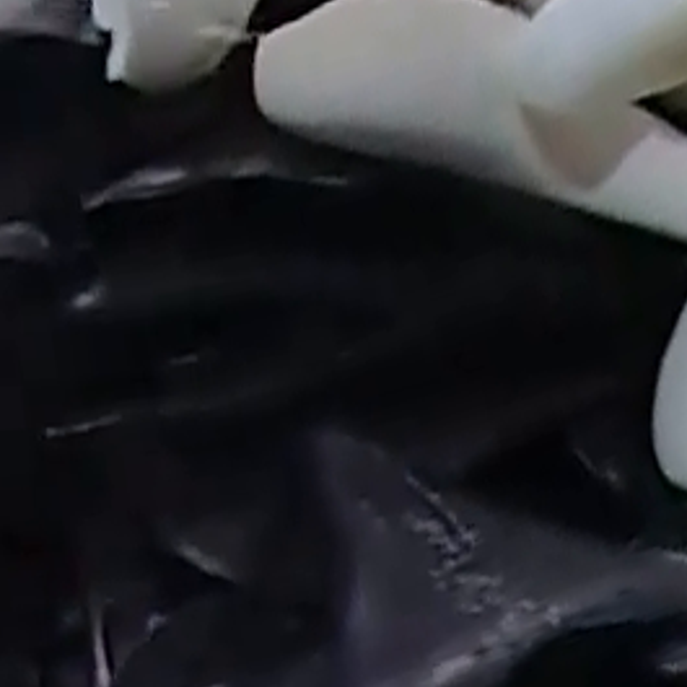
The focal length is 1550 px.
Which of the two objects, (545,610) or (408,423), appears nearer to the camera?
(545,610)

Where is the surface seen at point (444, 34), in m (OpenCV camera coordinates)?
(0.041, -0.121, 0.628)

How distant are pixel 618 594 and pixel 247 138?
293 millimetres

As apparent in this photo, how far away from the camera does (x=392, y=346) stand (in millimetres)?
663

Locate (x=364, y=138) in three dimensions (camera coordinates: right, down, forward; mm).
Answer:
(9, -85, 663)

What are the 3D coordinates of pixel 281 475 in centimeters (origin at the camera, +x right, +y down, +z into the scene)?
(-2.5, 5.4, 63.3)

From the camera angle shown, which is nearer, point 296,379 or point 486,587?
point 486,587

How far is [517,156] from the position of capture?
678 millimetres

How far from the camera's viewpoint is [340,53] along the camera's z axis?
63.6cm

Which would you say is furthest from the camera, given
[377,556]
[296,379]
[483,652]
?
[296,379]

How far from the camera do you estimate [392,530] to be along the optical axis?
0.556 m

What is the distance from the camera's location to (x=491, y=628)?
0.467 meters

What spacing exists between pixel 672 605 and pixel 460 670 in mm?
70

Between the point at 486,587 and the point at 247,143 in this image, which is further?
the point at 247,143

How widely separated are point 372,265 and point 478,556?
7.90 inches

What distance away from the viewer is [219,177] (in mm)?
680

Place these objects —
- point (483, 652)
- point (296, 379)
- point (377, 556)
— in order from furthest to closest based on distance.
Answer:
point (296, 379) → point (377, 556) → point (483, 652)

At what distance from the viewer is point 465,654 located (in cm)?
46.0

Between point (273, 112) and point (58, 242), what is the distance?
10.7cm

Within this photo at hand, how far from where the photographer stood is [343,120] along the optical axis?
0.659 meters

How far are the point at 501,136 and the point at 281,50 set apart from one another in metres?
0.101

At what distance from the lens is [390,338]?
0.665 meters

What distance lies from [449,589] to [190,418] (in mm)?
192
